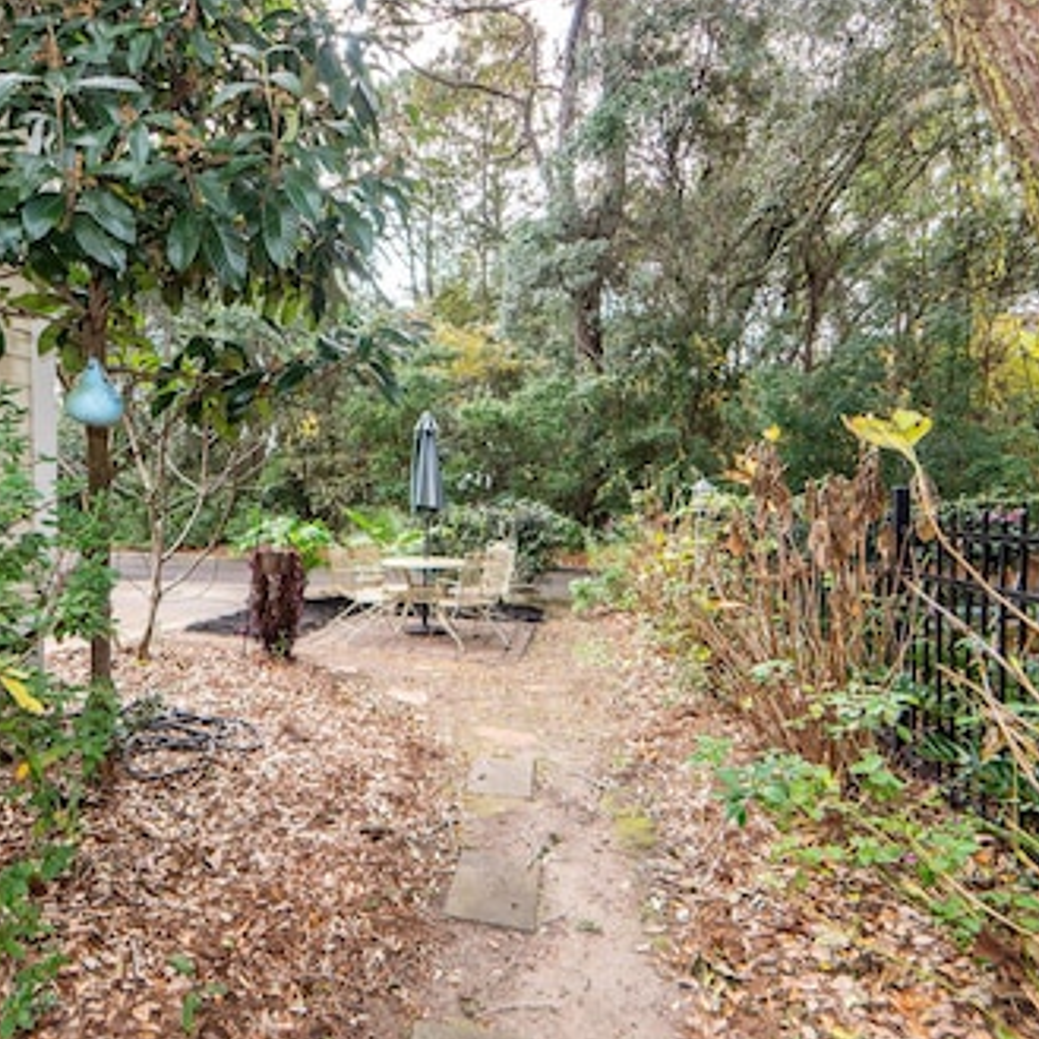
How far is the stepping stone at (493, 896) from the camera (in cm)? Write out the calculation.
Edge pixels: (449, 882), (541, 899)
Real size ≈ 31.4 cm
Apparent size = √((541 − 449)² + (899 − 882)²) = 94 px
Focal length ≈ 790 px
Depth = focal length × real size ÷ apparent size = 790 × 31.4 ÷ 94 = 263.9 cm
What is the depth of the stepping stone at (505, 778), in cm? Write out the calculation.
Edge pixels: (467, 778), (534, 778)
Real size ≈ 29.8 cm
Apparent size = 534 − 467 = 67 px
Depth = focal length × real size ÷ apparent size = 790 × 29.8 ÷ 67 = 351.4 cm
